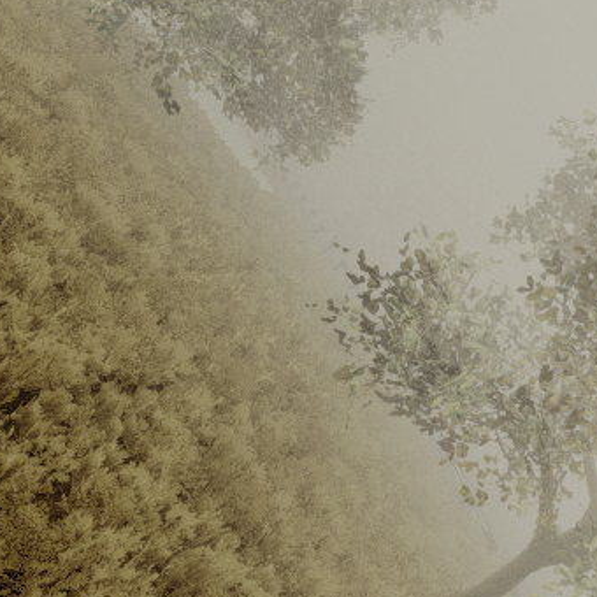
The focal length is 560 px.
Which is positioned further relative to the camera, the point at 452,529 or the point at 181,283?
the point at 452,529

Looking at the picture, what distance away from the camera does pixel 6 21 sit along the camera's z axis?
875 centimetres

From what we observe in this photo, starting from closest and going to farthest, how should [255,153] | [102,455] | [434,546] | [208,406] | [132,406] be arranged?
[102,455] < [132,406] < [208,406] < [434,546] < [255,153]

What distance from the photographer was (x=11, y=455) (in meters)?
3.73

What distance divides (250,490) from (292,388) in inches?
151

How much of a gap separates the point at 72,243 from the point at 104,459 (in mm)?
2760

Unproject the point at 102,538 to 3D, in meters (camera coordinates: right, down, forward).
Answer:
(-1.33, 1.63, 3.69)

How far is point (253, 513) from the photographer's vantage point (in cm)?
598

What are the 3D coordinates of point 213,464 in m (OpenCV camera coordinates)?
(-0.89, 1.73, 5.70)

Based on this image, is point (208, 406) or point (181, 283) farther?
point (181, 283)

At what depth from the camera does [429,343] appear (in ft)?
23.4

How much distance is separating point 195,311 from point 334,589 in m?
4.33

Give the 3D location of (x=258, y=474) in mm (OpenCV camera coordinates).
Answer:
(-491, 2159, 6701)

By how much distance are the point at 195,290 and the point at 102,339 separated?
372 cm

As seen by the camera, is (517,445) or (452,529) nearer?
(517,445)

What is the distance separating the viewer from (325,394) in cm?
1186

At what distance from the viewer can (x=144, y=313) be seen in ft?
21.6

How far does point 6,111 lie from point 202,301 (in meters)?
3.91

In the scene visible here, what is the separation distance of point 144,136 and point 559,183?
9.60 meters

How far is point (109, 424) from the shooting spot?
206 inches

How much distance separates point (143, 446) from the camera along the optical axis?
5.47 meters

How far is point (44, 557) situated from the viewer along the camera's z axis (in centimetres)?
335

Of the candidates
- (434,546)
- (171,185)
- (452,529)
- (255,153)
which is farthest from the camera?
(255,153)
